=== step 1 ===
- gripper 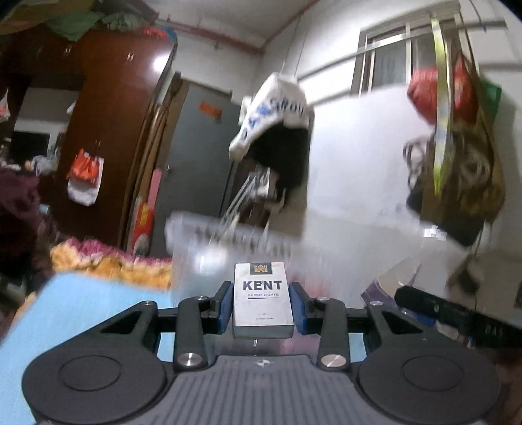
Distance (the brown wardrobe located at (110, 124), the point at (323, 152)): 191 centimetres
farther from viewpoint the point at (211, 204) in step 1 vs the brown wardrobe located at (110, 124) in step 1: the point at (211, 204) in step 1
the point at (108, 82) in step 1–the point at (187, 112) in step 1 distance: 96 centimetres
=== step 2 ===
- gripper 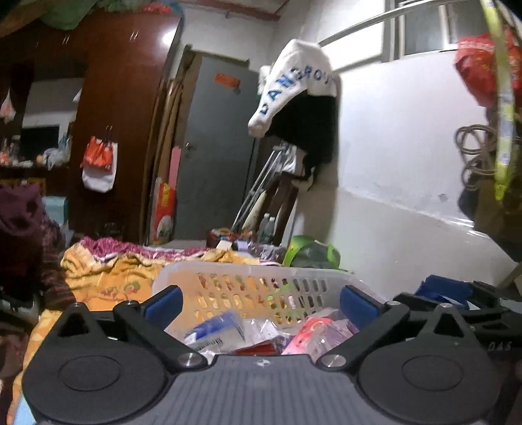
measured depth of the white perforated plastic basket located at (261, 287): 32 centimetres
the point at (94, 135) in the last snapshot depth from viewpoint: 168 centimetres
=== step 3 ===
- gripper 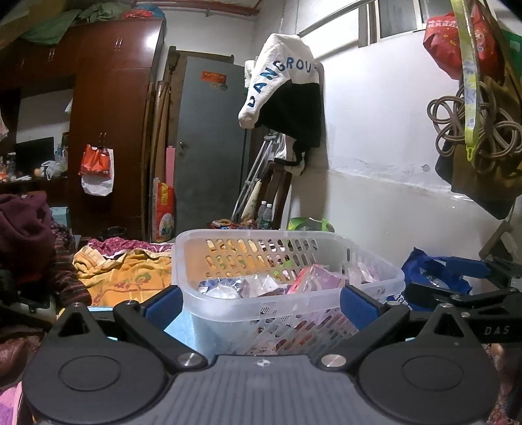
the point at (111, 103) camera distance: 167 centimetres
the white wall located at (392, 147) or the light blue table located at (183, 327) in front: the light blue table
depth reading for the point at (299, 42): 107 centimetres
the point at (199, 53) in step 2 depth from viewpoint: 211 centimetres
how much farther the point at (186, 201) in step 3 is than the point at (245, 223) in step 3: 75 centimetres
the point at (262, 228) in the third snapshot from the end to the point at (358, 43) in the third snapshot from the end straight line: 148 centimetres
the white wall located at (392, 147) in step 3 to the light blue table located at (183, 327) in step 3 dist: 95 centimetres
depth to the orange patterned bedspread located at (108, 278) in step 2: 79 centimetres
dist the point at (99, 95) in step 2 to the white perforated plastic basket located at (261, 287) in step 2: 231 centimetres
